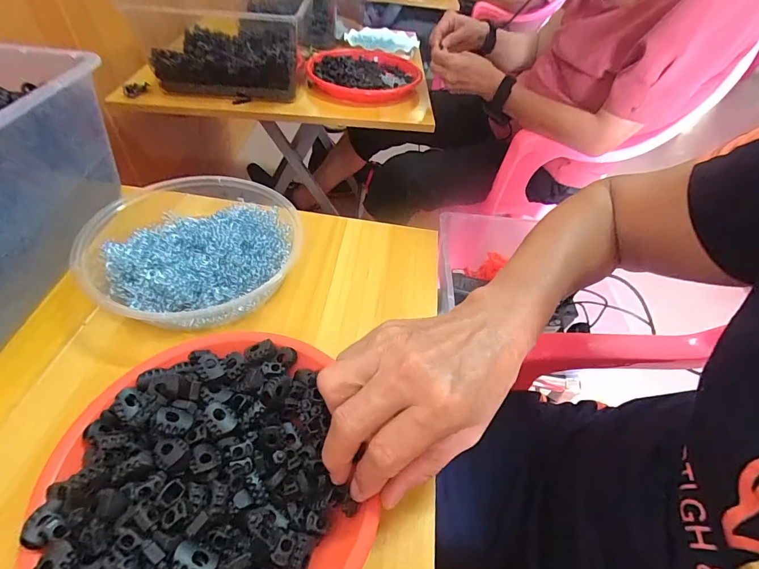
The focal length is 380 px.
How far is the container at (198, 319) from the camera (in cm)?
35.6
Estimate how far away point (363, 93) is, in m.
0.80
